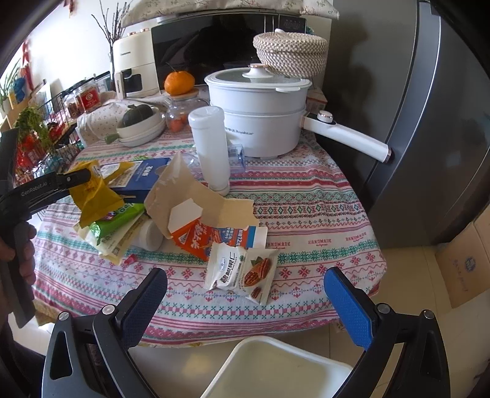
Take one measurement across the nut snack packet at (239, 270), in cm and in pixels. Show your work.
Real span ≈ 8.8 cm
Edge pixels: (208, 263), (273, 278)
Span in the image = sqrt((273 - 208)^2 + (278 - 263)^2) = 67 px
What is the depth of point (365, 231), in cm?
27.3
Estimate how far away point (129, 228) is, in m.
0.220
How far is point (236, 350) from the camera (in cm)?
22.1
